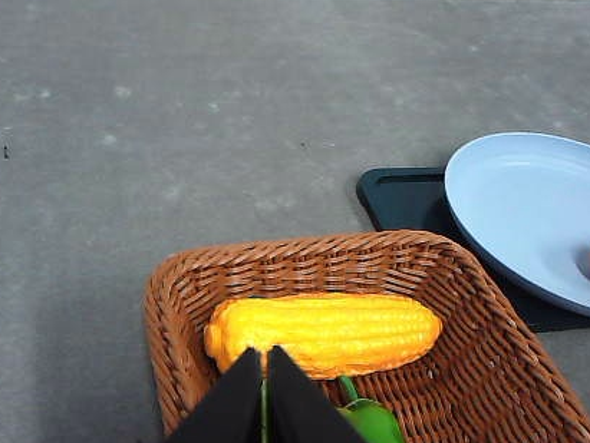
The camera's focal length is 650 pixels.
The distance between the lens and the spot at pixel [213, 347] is 13.3 in.
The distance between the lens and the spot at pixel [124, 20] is 26.9 in.
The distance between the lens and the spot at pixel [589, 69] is 30.2 in.
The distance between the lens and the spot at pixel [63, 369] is 14.5 in.
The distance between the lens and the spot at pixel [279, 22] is 29.1 in.
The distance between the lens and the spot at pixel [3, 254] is 16.7 in.
